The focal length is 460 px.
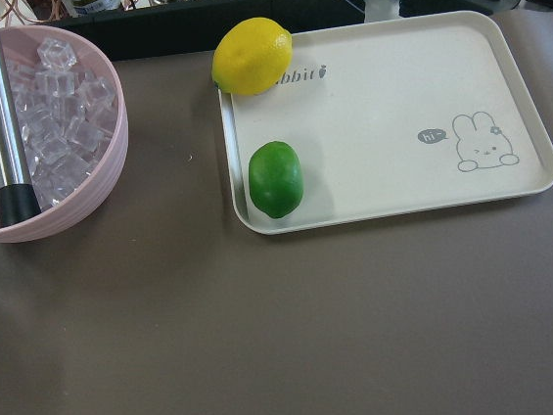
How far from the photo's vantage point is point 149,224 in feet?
1.389

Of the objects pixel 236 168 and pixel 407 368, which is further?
pixel 236 168

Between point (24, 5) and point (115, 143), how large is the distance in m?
0.364

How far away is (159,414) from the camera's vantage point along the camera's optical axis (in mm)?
362

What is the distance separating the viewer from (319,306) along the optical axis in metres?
0.392

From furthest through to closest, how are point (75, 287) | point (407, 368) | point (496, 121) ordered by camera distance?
1. point (496, 121)
2. point (75, 287)
3. point (407, 368)

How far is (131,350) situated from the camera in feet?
1.249

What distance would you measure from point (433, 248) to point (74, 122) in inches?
13.23

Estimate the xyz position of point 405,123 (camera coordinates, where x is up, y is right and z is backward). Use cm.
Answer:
(8.4, 12.9, -45.8)

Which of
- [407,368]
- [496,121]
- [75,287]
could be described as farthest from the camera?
[496,121]

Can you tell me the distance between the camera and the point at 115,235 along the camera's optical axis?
420mm

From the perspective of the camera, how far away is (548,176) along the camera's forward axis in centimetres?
42.9

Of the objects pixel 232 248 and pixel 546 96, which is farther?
pixel 546 96

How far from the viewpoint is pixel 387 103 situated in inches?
18.40

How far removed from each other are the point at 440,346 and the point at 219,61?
323 mm

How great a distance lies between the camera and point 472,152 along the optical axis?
0.444 meters

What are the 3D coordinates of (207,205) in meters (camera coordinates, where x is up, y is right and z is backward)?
(0.002, -0.065, -0.430)

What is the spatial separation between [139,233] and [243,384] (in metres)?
0.164

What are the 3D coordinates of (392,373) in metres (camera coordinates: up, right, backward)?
(-0.135, 0.094, -0.371)

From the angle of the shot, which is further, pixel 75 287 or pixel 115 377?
pixel 75 287

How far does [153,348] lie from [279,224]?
0.152 m

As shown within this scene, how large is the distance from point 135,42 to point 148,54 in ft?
0.059

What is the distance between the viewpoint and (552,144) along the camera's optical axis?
44.7 cm
